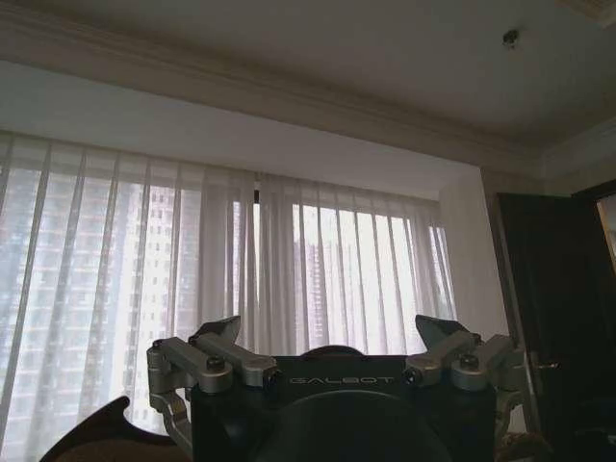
Question: Is the spot at <17, 377> or the spot at <139, 166> the nearer one?
Answer: The spot at <17, 377>.

Question: Is the spot at <260, 106> or the spot at <66, 175> the nearer one?
Answer: The spot at <260, 106>.

Question: Is the spot at <78, 414> or the spot at <449, 132> the nearer one?
Answer: The spot at <78, 414>.

Question: For this image, determine the depth of the spot at <171, 329>. [m]
Answer: Approx. 2.28 m.

Question: Now find how far the spot at <66, 175> is from the spot at <449, 132>. [m]
Answer: Approx. 2.42 m.

